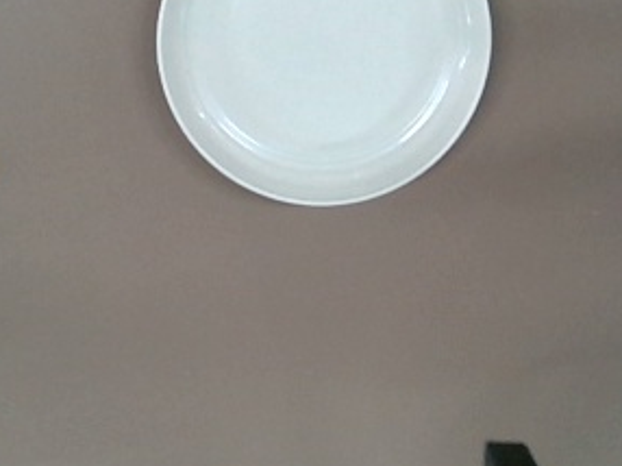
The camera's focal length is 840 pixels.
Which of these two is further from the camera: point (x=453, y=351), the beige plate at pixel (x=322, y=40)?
point (x=453, y=351)

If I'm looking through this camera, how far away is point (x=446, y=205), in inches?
21.9 inches

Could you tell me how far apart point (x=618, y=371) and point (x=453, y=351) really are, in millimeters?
119 millimeters

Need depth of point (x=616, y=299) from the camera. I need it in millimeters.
585 millimeters

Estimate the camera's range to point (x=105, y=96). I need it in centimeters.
52.4 centimeters

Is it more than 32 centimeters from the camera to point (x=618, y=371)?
yes

